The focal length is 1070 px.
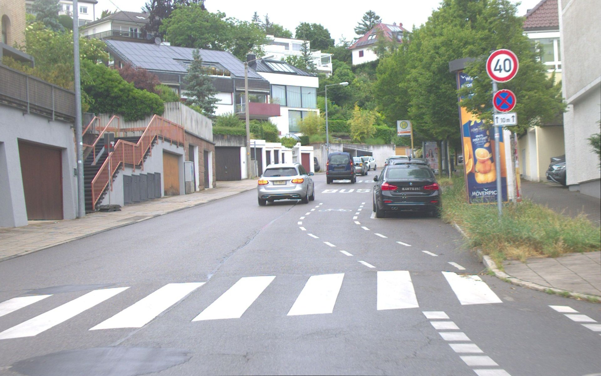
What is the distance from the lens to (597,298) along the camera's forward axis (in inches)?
520

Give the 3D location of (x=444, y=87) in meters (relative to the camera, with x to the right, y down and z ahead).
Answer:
(4.16, -2.75, 30.62)

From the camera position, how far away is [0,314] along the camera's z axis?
1318 centimetres

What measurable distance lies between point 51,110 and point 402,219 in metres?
10.9

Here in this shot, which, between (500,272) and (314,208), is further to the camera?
(314,208)

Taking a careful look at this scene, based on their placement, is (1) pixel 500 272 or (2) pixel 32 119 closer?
(1) pixel 500 272

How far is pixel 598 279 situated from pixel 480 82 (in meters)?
12.2

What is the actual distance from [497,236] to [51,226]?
14.6 m

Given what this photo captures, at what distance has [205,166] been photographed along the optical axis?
55.6 meters

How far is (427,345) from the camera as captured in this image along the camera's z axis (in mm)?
10253

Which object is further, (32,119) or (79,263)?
(32,119)

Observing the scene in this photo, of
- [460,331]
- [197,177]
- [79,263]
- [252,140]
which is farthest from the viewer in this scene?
[252,140]

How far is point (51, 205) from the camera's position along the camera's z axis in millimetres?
31970

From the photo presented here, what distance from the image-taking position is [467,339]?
10393 mm

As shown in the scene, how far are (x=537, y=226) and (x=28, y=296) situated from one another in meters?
10.0

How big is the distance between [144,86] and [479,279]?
38.1 metres

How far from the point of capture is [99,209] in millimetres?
36217

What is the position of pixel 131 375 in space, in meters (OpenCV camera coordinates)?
(-1.37, 1.56, 8.78)

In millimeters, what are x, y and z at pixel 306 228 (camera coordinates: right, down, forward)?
(197, 1059, 25558)

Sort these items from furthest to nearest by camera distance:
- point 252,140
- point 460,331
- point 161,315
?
point 252,140 → point 161,315 → point 460,331

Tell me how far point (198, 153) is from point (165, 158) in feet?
24.5

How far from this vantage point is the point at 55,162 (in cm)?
3246

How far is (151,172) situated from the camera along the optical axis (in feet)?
140
